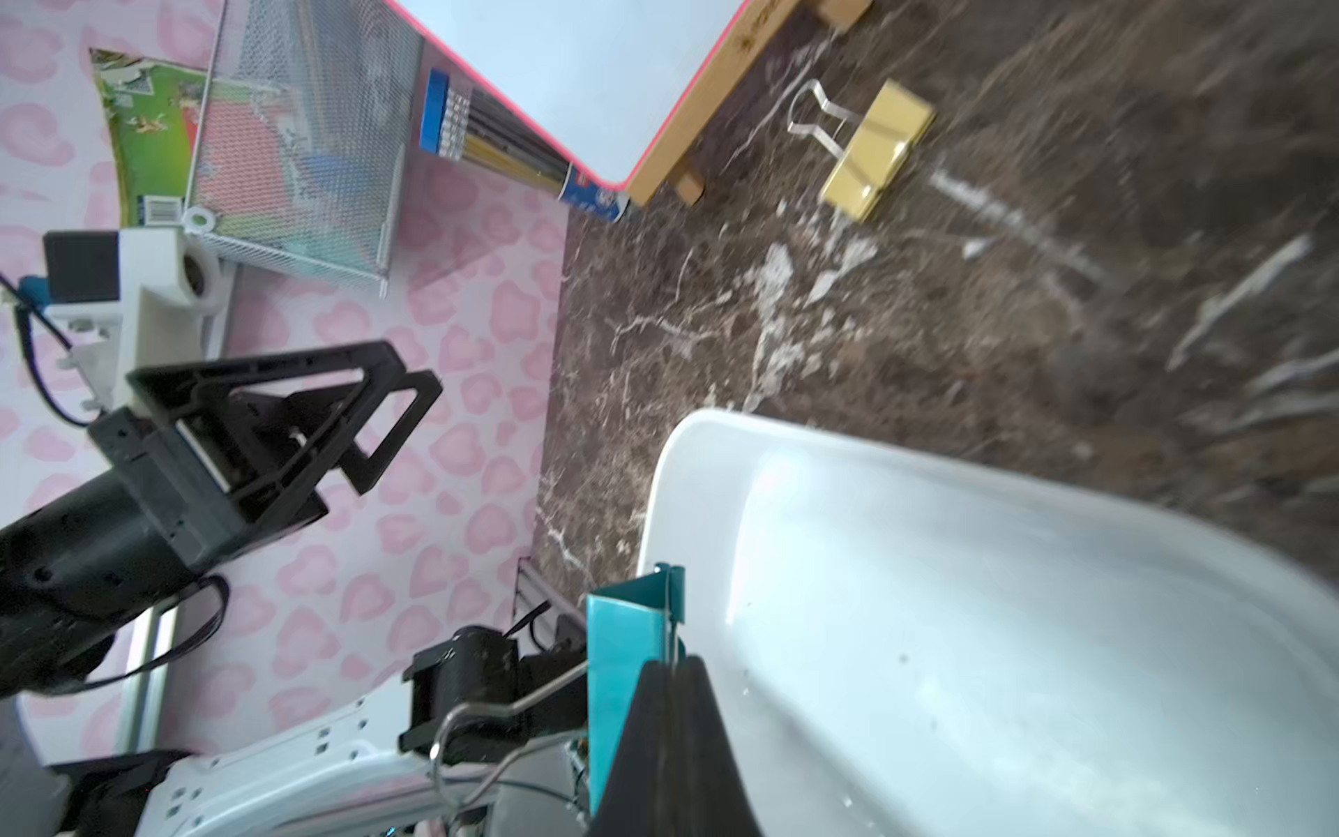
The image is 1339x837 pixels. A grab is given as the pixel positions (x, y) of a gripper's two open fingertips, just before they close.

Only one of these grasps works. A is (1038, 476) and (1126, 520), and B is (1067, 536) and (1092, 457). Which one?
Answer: B

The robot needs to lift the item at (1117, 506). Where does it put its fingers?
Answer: [[1084, 578], [1156, 432]]

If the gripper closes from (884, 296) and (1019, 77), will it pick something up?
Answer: No

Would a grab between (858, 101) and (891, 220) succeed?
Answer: No

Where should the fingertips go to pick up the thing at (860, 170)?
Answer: [[835, 240], [932, 67]]

